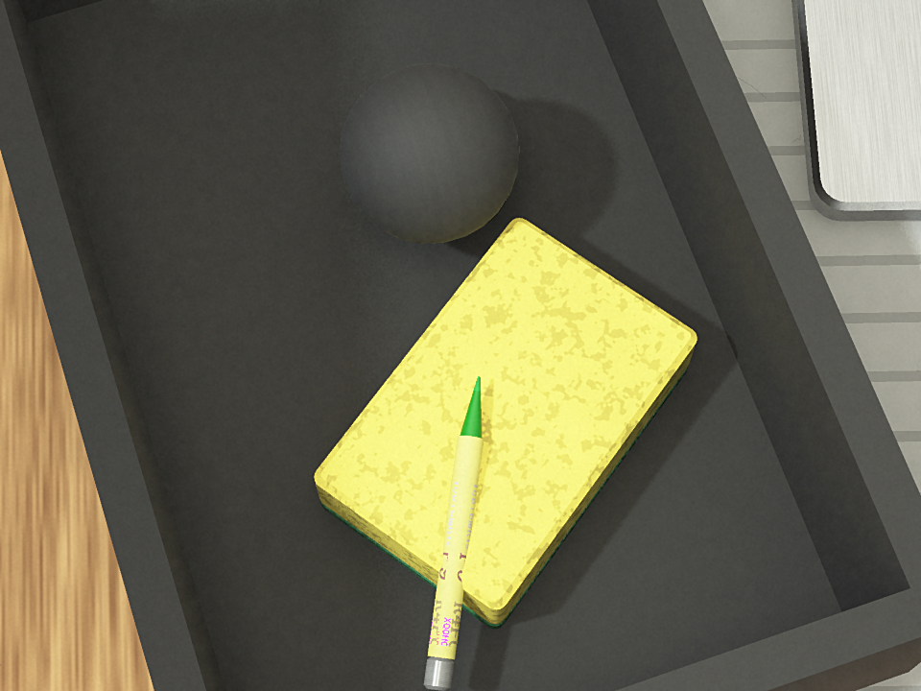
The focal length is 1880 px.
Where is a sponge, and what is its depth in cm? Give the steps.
Pixel: (540, 416)
Endpoints: (399, 562), (608, 274)
Size in the image = √((608 - 399)² + (562 - 274)²) = 356 px
Physical size ≈ 10.3 cm
Depth = focal length × physical size / size in the image = 1880 × 10.3 / 356 = 54.4 cm
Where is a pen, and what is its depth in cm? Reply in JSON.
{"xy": [456, 548], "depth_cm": 51.9}
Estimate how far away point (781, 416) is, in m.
0.542
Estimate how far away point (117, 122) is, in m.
0.600
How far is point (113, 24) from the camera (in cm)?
61.2
